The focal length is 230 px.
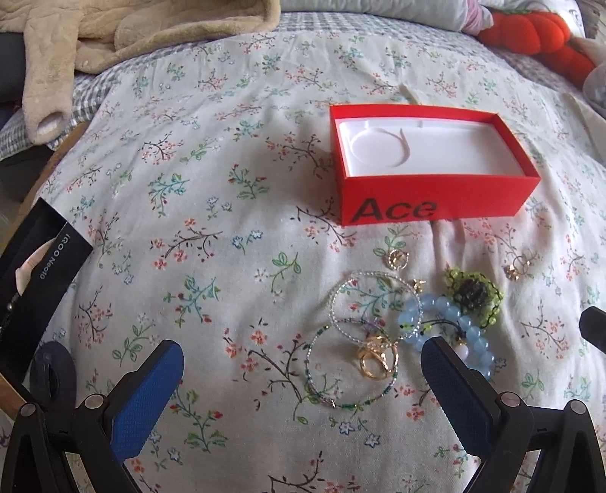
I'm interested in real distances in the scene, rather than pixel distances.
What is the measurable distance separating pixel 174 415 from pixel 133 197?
215 mm

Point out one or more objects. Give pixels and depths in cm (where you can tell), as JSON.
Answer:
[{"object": "clear bead bracelet", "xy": [341, 303]}, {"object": "open red box", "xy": [436, 206], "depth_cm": 20.5}, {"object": "black phone box", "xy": [34, 273]}, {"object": "gold ring", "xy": [377, 357]}, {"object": "green bead bracelet", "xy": [322, 387]}, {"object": "beige fleece garment", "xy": [113, 34]}]

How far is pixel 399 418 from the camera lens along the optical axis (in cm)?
14.4

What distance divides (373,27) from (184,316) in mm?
608

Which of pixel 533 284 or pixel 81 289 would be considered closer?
pixel 533 284

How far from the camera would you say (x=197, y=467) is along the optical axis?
5.06 inches

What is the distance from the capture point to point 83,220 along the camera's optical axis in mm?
246

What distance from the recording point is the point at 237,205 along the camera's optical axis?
0.233 m

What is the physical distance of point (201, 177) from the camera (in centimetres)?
25.3

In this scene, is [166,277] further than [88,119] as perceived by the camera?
No

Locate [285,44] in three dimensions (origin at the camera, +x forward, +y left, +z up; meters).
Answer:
(0.369, 0.030, 0.355)

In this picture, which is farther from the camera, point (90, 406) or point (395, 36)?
point (395, 36)

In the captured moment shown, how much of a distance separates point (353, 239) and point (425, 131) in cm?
12.9

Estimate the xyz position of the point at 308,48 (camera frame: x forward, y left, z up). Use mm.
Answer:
(368, -7, 344)

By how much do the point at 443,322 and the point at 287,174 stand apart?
184mm

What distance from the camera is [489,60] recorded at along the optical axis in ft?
1.200

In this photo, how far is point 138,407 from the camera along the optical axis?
0.222ft

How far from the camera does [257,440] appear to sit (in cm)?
14.1
